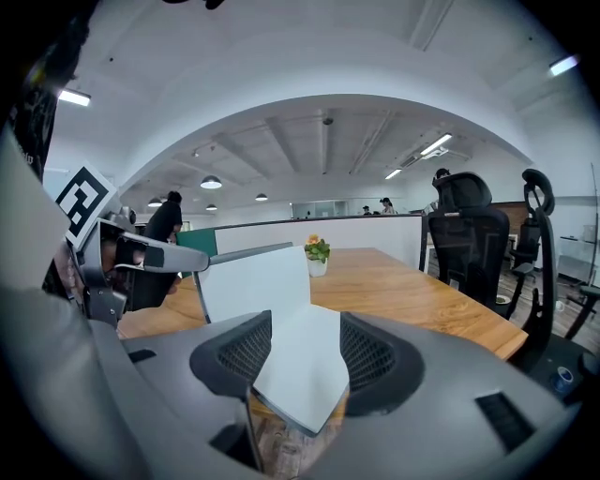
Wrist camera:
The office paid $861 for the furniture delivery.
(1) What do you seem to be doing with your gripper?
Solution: I seem to be handling a pale, folded, panel-like object at the edge of a wooden table.
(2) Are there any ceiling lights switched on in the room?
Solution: Yes, several ceiling lights are glowing.
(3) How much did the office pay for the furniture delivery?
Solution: $861
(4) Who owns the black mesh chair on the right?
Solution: I can't tell from the photo.
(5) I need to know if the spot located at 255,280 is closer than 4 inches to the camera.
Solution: no
